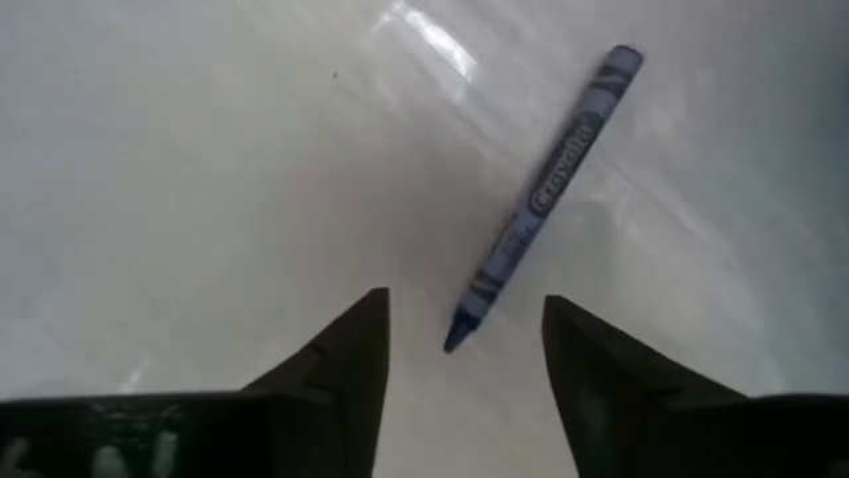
Q1. Is the blue crayon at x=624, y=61 less than 4 centimetres away from the gripper tips or not? Reply YES or NO.
A1. NO.

